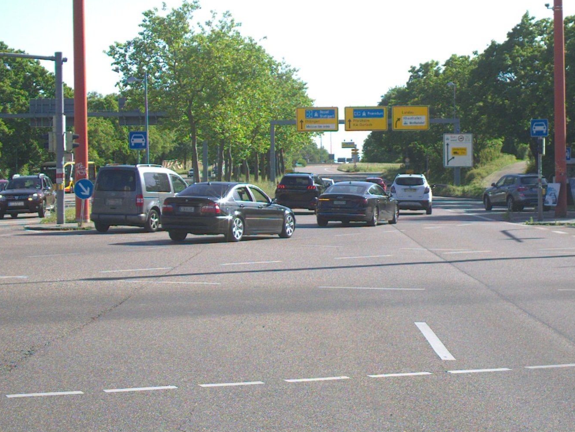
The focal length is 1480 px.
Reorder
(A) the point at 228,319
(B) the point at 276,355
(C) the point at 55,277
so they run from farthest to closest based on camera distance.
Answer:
(C) the point at 55,277, (A) the point at 228,319, (B) the point at 276,355

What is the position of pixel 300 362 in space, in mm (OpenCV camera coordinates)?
(107, 1216, 12436)

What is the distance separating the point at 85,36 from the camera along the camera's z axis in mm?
47781

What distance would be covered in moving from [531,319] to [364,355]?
12.2ft

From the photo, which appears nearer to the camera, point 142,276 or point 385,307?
point 385,307

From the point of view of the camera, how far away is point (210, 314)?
16.6m

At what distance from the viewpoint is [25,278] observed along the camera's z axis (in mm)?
21978

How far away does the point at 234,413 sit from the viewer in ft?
32.5

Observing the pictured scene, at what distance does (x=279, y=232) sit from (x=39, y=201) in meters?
20.5

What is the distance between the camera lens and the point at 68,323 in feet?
51.2

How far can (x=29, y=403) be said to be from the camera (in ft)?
33.9

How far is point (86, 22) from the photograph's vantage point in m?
48.0

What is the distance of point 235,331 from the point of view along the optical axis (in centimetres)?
1473

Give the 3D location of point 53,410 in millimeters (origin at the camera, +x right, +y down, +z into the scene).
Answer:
(-1562, 1288, 9925)

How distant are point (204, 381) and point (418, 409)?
2.04 m

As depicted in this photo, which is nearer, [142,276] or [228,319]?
[228,319]

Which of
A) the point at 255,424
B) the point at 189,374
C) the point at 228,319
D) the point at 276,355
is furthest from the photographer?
the point at 228,319

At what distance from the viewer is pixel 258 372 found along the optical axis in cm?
1189

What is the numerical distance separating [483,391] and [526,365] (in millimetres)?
1476

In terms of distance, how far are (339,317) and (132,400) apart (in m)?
6.02

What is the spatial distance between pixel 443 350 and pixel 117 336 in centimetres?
317

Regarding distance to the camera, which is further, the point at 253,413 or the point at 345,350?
the point at 345,350

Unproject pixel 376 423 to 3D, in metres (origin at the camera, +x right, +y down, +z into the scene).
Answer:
(0.57, 1.31, 9.45)
